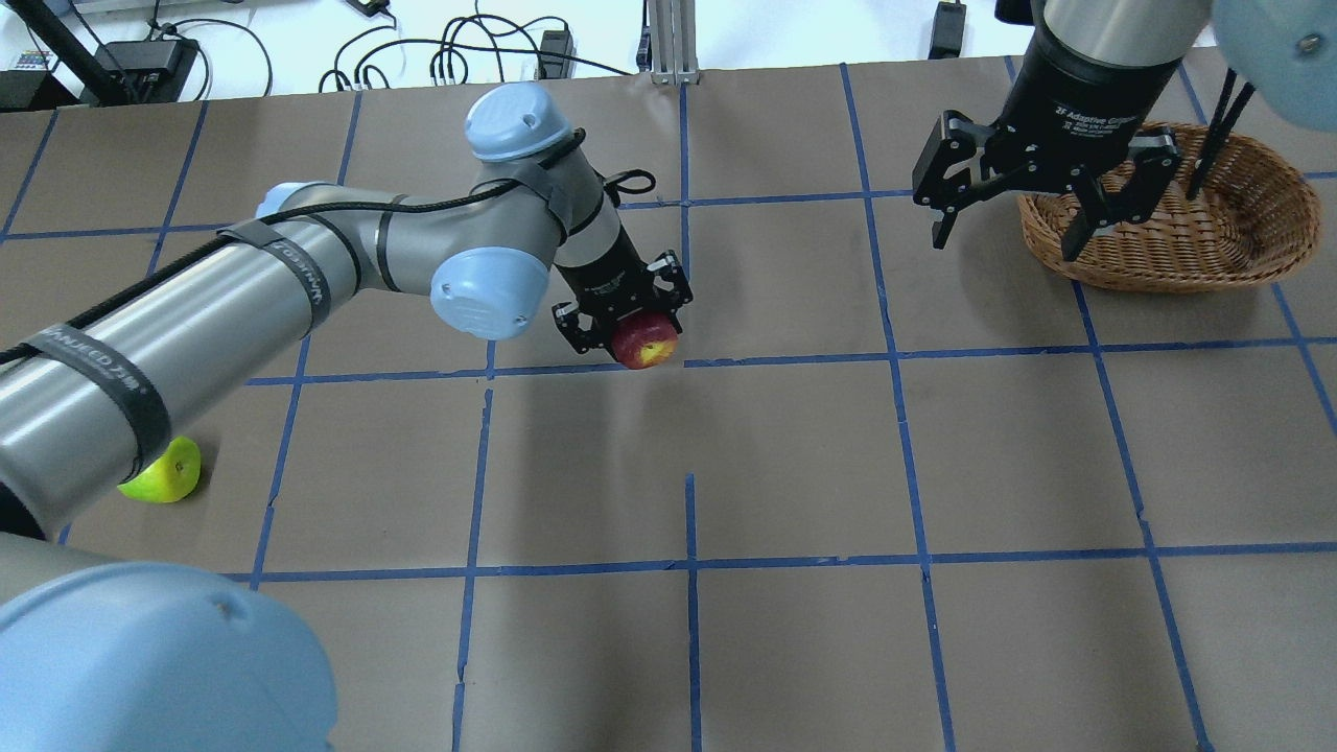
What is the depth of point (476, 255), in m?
0.511
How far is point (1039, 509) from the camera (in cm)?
79.6
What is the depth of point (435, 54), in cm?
119.9
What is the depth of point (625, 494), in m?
0.825
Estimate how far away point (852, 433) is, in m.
0.837
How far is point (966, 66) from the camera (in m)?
1.058
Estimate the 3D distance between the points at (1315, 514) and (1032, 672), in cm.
35.9
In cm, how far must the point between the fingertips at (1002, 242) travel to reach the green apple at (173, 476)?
86.4
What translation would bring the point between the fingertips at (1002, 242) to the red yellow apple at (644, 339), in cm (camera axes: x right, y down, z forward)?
-27.1, 6.0, 23.7
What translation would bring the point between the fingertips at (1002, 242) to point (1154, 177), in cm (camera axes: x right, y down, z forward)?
5.5, -2.5, -8.6
